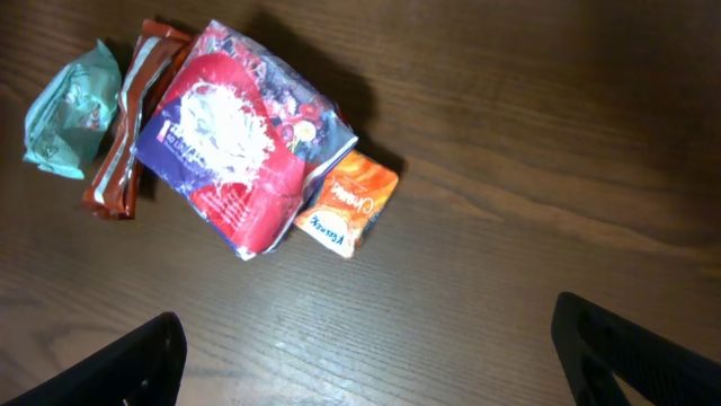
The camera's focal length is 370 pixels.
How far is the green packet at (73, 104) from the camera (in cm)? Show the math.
True size ≈ 11.9 cm
Endpoints: (44, 169), (102, 44)
Apparent size = √((102 − 44)² + (169 − 44)²) = 138 px
Depth = focal length × true size ÷ apparent size = 370 × 11.9 ÷ 138 = 31.9 cm
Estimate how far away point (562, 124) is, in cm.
27.7
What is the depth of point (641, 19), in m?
0.27
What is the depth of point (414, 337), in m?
0.29
